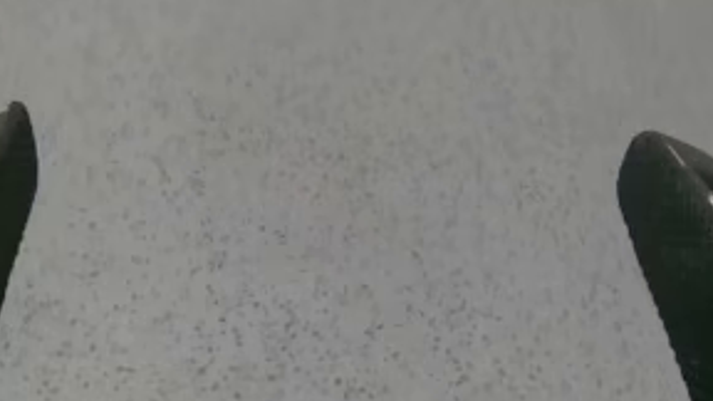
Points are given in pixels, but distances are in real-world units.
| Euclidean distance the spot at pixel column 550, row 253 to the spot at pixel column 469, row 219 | 5 cm |
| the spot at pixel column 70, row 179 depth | 43 cm |
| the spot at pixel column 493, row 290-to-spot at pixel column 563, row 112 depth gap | 13 cm |
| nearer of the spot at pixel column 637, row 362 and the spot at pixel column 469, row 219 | the spot at pixel column 637, row 362 |
